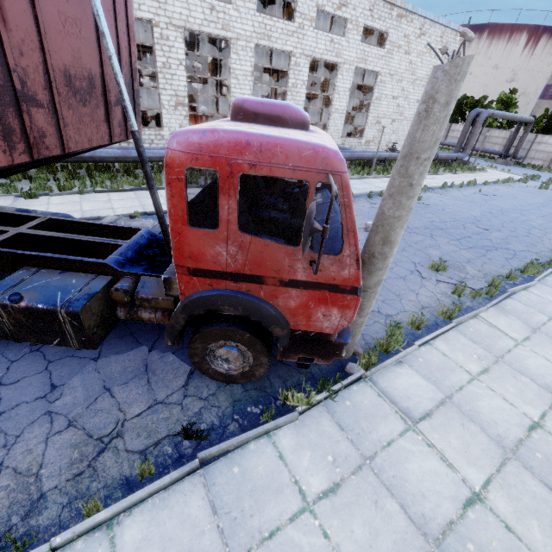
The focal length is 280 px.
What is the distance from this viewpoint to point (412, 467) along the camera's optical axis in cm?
380

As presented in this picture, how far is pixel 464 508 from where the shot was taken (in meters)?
3.46

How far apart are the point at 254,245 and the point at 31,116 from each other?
2809mm

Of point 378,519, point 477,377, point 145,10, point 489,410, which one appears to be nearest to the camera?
point 378,519

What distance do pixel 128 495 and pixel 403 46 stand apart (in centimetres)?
3226

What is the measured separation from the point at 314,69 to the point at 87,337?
36214 millimetres

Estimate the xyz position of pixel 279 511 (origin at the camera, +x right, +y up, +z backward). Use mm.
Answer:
(46, -2769, -3252)

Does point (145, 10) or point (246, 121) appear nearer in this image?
point (246, 121)

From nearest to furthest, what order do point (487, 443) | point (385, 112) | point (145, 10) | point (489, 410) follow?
point (487, 443), point (489, 410), point (145, 10), point (385, 112)

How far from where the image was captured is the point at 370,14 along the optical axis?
20.5 meters

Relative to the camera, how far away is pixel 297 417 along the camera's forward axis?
4148 mm

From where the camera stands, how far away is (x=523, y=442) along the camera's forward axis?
14.0 ft

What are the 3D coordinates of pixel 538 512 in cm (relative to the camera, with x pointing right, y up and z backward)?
(333, -300, -350)

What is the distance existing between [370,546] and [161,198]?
12.4 m

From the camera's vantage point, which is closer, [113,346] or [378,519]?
[378,519]

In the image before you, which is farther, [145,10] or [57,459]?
[145,10]

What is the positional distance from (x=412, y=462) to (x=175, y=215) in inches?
178

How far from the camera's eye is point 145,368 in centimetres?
470

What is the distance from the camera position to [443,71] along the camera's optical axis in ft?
10.4

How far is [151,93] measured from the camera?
151ft

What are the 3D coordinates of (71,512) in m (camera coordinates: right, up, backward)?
(-2.27, -2.62, -3.05)

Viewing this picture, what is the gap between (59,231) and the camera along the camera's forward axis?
5504 millimetres

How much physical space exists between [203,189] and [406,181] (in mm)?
2885
